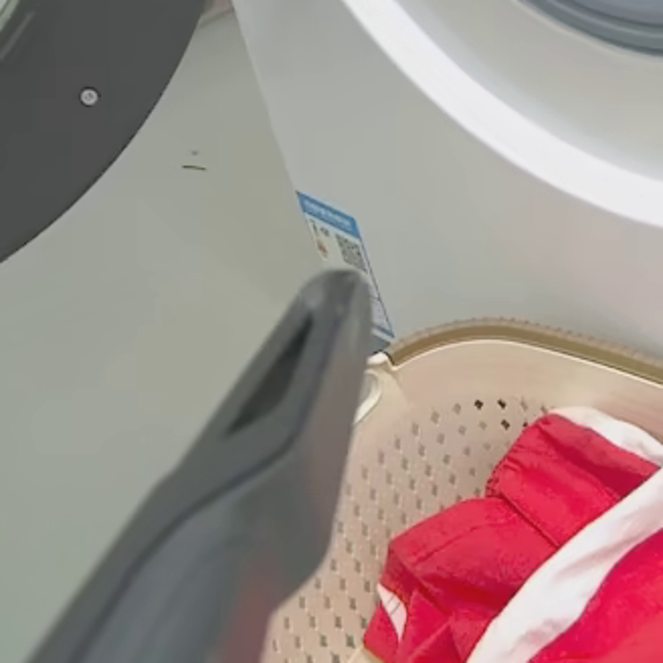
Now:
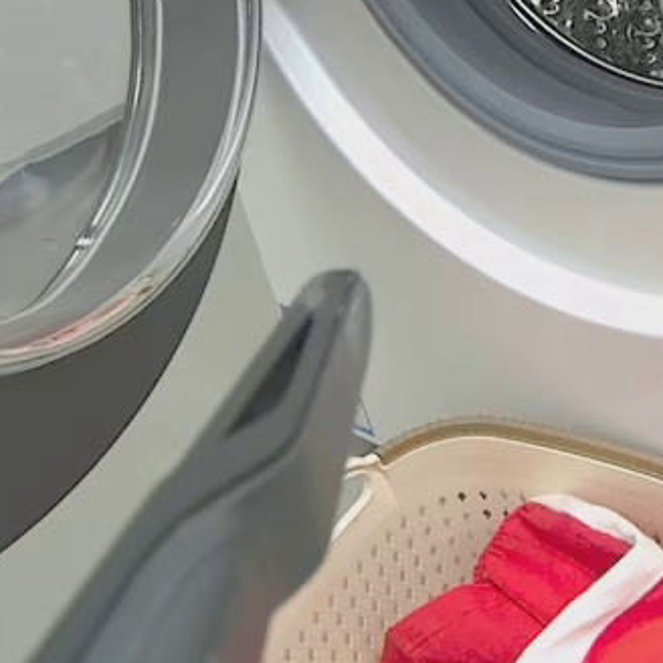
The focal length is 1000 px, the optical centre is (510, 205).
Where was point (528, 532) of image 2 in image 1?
[547, 446]
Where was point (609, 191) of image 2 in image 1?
[652, 67]
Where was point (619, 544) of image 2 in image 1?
[645, 465]
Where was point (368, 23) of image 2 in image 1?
out of view
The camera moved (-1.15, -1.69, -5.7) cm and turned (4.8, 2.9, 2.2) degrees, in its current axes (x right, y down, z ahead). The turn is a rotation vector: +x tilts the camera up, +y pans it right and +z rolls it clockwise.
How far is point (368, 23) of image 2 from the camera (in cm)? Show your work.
In image 1: out of view, so can't triangulate
Depth: about 51.5 cm
